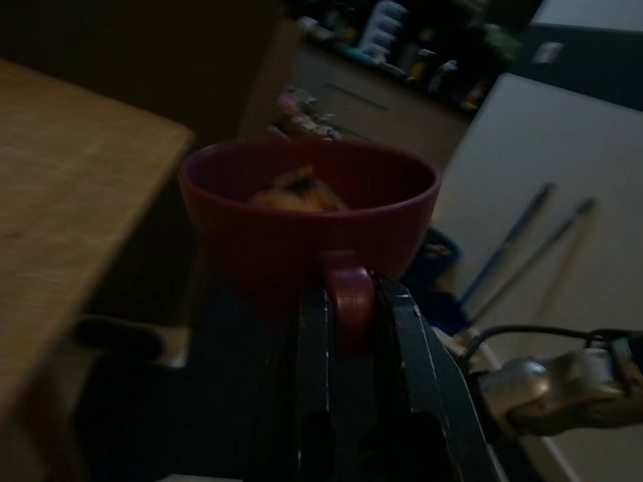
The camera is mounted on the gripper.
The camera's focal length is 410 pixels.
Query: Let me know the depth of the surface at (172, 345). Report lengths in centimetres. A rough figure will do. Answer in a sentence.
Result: The range from the camera to the surface at (172, 345) is 109 centimetres.
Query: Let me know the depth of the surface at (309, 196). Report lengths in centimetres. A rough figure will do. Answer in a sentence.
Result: The range from the camera to the surface at (309, 196) is 18 centimetres.
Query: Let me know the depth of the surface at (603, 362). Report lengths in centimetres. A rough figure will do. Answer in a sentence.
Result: The range from the camera to the surface at (603, 362) is 35 centimetres.
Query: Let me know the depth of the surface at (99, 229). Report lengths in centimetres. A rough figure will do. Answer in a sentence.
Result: The range from the camera to the surface at (99, 229) is 28 centimetres.
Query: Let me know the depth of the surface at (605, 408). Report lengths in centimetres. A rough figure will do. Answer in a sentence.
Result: The range from the camera to the surface at (605, 408) is 34 centimetres.
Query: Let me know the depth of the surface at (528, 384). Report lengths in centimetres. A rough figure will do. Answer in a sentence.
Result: The range from the camera to the surface at (528, 384) is 37 centimetres.
